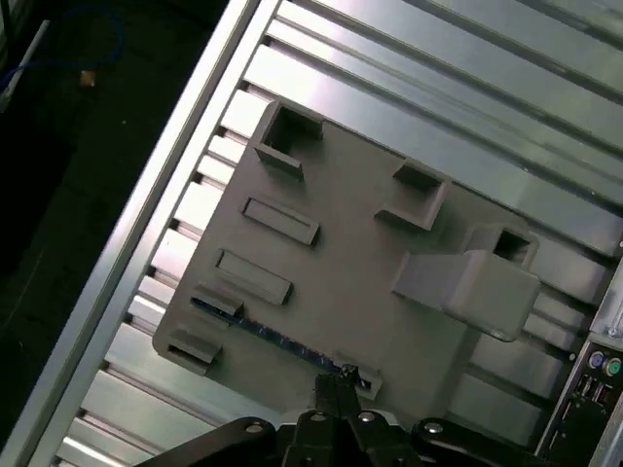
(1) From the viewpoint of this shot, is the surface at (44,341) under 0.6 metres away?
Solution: No
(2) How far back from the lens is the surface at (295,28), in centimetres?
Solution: Somewhere near 29.9 centimetres.
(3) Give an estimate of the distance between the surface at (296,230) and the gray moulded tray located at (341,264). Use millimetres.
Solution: Somewhere around 41 millimetres.
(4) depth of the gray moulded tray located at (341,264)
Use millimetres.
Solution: Close to 283 millimetres.
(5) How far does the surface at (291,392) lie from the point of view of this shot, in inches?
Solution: It's 11.0 inches away.
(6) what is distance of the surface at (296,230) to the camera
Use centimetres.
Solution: Looks like 27.5 centimetres.
